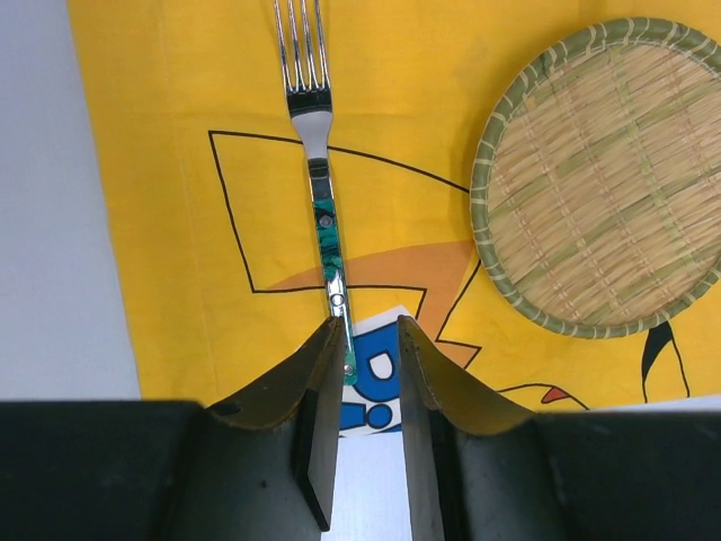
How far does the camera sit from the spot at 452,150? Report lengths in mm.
about 249 millimetres
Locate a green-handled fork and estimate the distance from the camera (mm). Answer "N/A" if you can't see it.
325,214, 244 millimetres
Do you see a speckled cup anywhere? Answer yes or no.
no
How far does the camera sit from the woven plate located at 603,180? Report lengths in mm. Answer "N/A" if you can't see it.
about 259 millimetres
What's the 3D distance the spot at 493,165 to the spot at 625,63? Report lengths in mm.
about 91 millimetres
